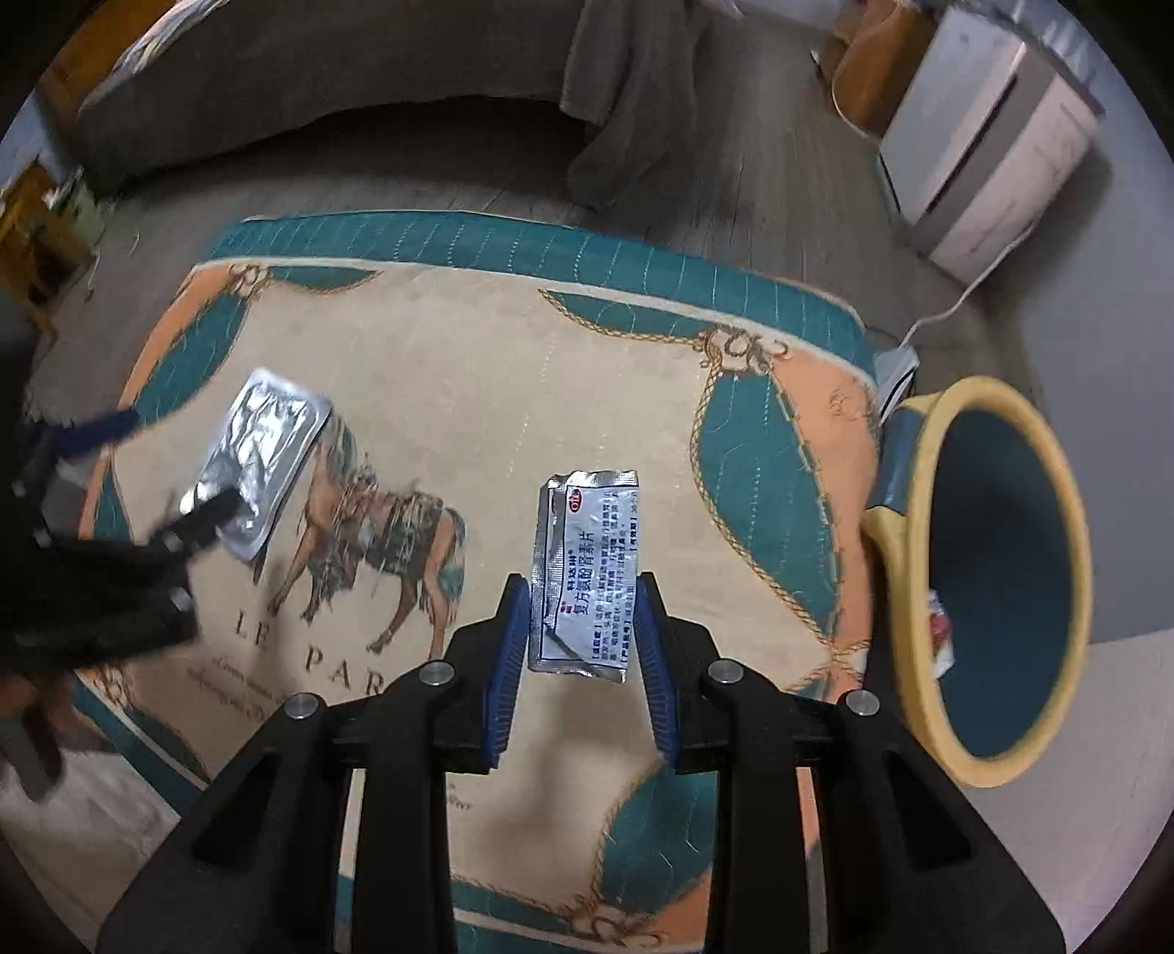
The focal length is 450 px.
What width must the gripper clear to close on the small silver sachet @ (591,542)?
1 in.
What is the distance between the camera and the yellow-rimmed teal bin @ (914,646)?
6 in.
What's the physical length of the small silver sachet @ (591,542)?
2 in.
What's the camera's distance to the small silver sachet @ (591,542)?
5 in.
